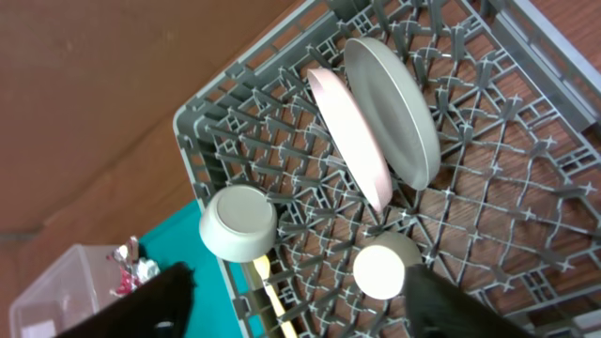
Query: Could you estimate how far pixel (x=219, y=53) is from the camera?
Result: 601 mm
Query: Is pixel (x=247, y=150) in front of pixel (x=297, y=297), as seen from the camera? (yes/no)
Result: No
Query: From where this photo was taken, how far away is pixel (x=424, y=53)?
Result: 426 mm
Query: Please tell me the depth of pixel (x=470, y=23) as seen from the camera.
Result: 408 mm
Query: Now determine: pixel (x=182, y=312) or pixel (x=515, y=18), which is farther from the camera?
Result: Pixel (x=515, y=18)
